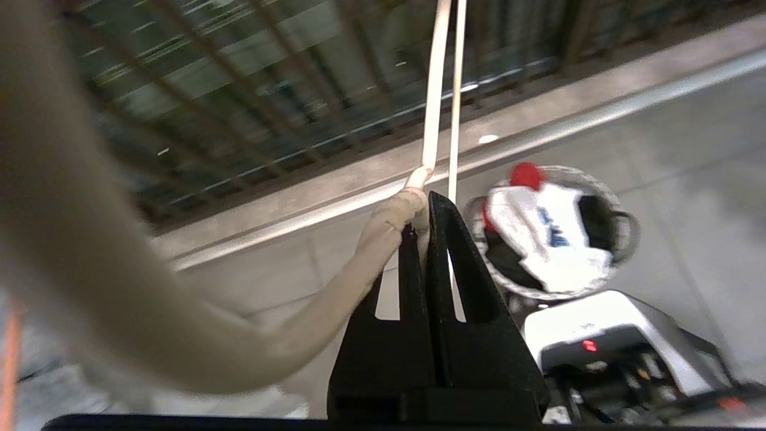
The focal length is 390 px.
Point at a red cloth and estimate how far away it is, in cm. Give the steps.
Position in the image: (525, 174)
Edges: (511, 171), (543, 178)
Apparent span = sqrt((543 - 511)**2 + (178 - 171)**2) = 33 px
True span ~ 8.3 cm
Distance = focal length * true span / apparent span = 390 * 8.3 / 33 = 98.1 cm
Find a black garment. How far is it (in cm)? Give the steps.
Position in the image: (504, 258)
Edges: (486, 241), (535, 289)
Apparent span = sqrt((535 - 486)**2 + (289 - 241)**2) = 69 px
True span ~ 17.7 cm
Distance = focal length * true span / apparent span = 390 * 17.7 / 69 = 100.0 cm
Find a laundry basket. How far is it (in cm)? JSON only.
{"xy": [562, 175], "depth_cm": 102.6}
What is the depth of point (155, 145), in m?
1.007
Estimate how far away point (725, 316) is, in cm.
111.6
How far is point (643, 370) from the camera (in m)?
1.011
